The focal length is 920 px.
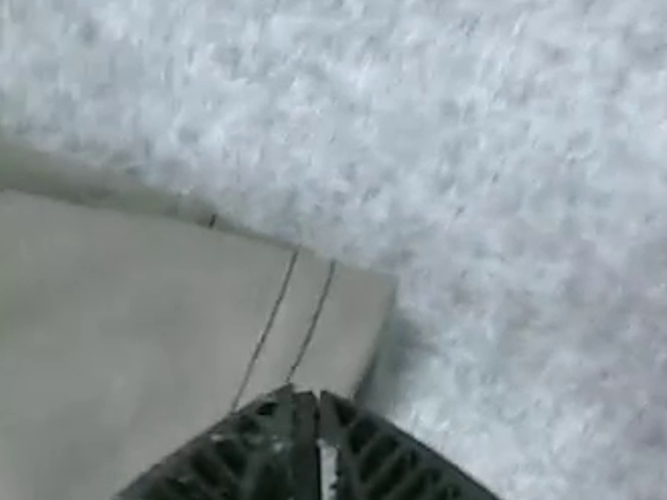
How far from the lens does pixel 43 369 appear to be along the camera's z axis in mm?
165

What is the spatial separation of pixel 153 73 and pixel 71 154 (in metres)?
0.02

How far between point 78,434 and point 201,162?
54mm

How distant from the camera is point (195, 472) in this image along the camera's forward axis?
11.0 centimetres

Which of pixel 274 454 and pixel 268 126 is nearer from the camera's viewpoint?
pixel 274 454

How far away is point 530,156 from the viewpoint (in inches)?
6.93

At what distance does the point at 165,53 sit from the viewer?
16.9cm

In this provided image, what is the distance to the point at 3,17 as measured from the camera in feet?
0.55

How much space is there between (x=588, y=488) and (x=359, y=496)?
0.310 ft

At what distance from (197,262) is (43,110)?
39 millimetres

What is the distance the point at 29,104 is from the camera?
0.554ft

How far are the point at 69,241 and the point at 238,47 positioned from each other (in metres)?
0.05

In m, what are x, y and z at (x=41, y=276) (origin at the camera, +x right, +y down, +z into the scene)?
(-0.051, 0.005, 0.164)

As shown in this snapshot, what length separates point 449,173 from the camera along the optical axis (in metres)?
0.17

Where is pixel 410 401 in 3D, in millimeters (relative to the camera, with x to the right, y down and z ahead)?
(15, 30, 181)

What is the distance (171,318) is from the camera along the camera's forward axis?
0.17 meters

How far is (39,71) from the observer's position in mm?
168

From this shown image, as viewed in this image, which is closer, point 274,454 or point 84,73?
point 274,454

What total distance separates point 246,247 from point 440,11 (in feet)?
0.18

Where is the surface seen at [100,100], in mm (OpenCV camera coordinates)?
(-42, -27, 169)
